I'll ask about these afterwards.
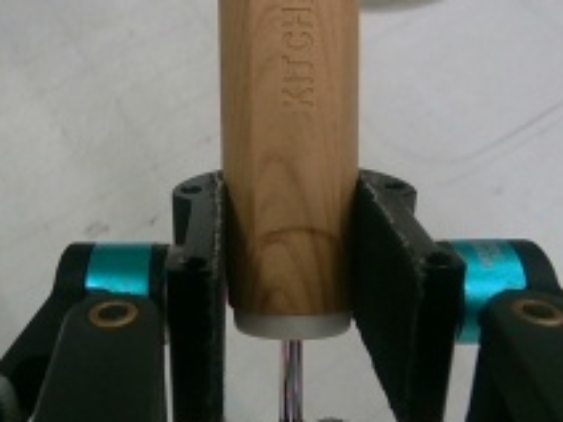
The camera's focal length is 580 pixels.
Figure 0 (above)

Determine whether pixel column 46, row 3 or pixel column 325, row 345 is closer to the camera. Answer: pixel column 325, row 345
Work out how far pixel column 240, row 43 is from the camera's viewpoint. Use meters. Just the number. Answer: 0.084
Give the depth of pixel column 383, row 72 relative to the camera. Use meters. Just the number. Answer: 0.246
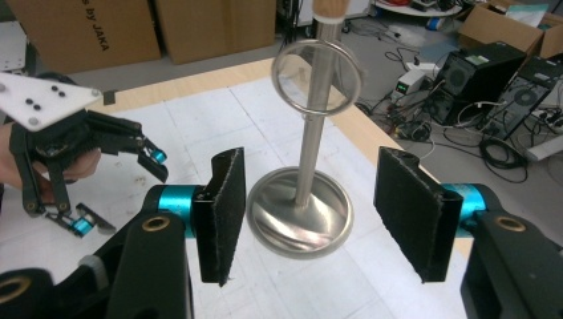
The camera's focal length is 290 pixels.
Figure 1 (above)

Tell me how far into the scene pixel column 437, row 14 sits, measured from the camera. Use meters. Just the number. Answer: 2.427
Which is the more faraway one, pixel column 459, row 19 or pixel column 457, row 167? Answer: pixel column 459, row 19
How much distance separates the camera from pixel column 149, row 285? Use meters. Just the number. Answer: 0.050
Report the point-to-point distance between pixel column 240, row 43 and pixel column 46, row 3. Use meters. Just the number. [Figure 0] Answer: 0.215
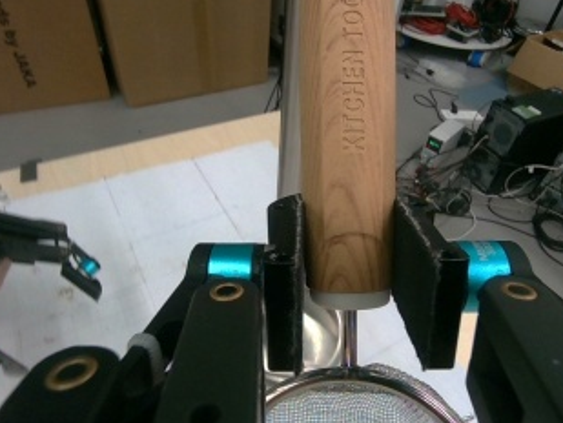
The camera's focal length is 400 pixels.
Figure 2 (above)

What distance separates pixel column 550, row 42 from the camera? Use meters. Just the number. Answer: 2.275
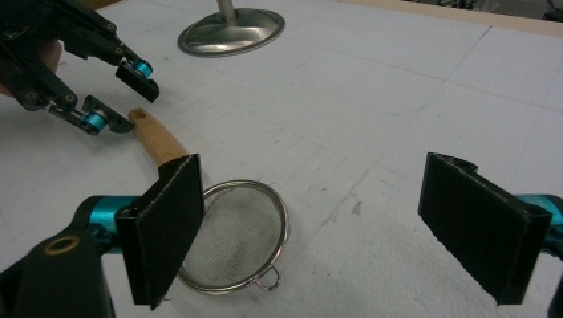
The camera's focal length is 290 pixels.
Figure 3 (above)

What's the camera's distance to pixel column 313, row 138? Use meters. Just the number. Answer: 0.225
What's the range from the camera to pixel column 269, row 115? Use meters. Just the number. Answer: 0.253
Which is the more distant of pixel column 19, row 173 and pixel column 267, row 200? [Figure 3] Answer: pixel column 19, row 173
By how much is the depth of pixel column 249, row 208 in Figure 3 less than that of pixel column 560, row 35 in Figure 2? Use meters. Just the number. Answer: 2.104
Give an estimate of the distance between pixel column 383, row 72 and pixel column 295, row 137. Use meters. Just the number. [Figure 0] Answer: 0.175
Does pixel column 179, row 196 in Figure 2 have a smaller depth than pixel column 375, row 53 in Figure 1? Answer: Yes.
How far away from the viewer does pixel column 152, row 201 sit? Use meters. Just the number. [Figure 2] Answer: 0.553
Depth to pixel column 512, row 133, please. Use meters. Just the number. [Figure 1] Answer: 1.484
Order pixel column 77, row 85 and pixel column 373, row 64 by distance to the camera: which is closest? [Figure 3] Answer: pixel column 373, row 64
